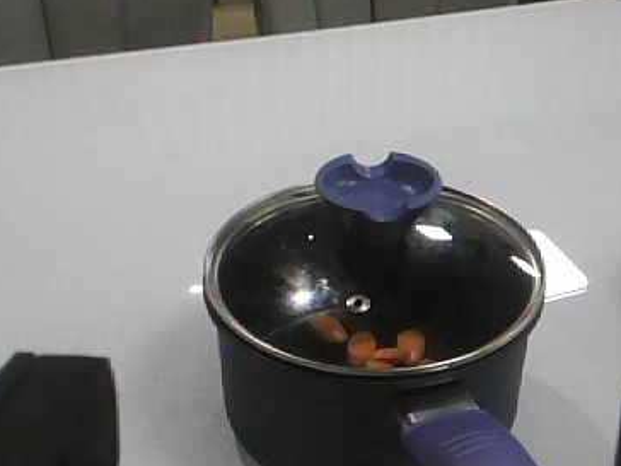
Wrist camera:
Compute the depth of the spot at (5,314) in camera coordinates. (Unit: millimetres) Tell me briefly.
The camera is separated from the spot at (5,314) by 536 mm.
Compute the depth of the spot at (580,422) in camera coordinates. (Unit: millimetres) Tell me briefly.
The camera is separated from the spot at (580,422) by 439 mm.
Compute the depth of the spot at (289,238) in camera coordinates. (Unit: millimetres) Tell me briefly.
The camera is separated from the spot at (289,238) by 448 mm.
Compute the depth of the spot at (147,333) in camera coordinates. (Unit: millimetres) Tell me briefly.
The camera is separated from the spot at (147,333) by 513 mm.
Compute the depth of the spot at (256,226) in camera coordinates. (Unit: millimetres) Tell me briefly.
The camera is separated from the spot at (256,226) by 461 mm.
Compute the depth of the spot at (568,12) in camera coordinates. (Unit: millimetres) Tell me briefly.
The camera is separated from the spot at (568,12) by 1019 mm.
